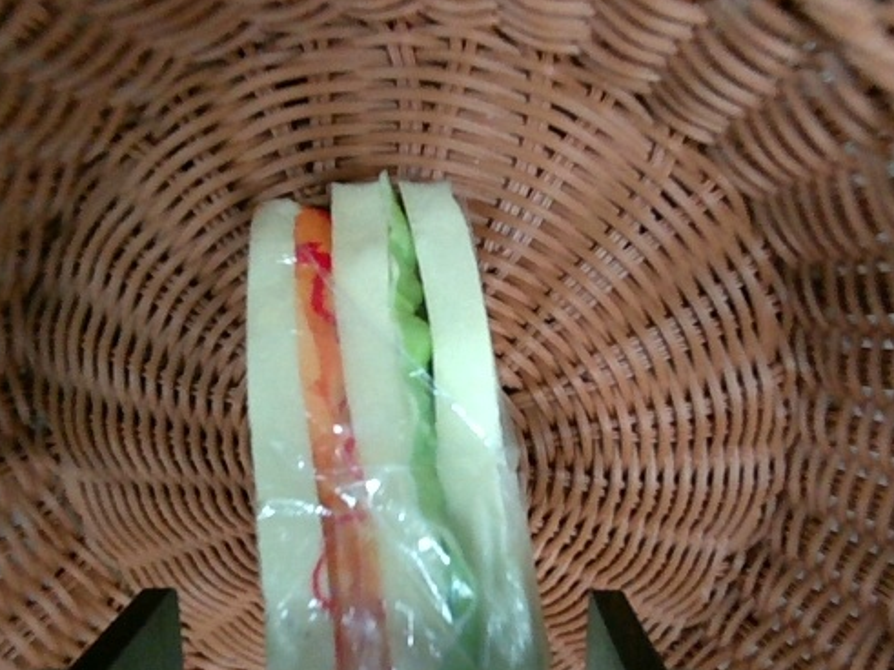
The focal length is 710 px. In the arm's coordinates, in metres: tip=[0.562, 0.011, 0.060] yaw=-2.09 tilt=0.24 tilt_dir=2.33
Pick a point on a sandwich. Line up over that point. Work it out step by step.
Sandwich: pixel (385, 528)
Where the gripper would land: (389, 601)
Gap right in the picture ≈ 0.003 m
Gap up in the picture ≈ 0.036 m
Picture right, in the arm's axes = (cos(yaw), sin(yaw)) = (cos(-2.09), sin(-2.09)) = (-0.496, -0.868)
Picture up, in the arm's axes = (-sin(yaw), cos(yaw)) = (0.868, -0.496)
Move = gap right * picture right + gap up * picture up = 0.003 * (-0.496, -0.868) + 0.036 * (0.868, -0.496) = (0.030, -0.020) m
Goal = tip + move = (0.562, 0.011) + (0.030, -0.020) = (0.592, -0.009) m
Distance to move = sqrt(0.030^2 + (-0.020)^2) = 0.036 m
Lined up to begin with (within 0.02 m)? 0.036 >= 0.02, so no
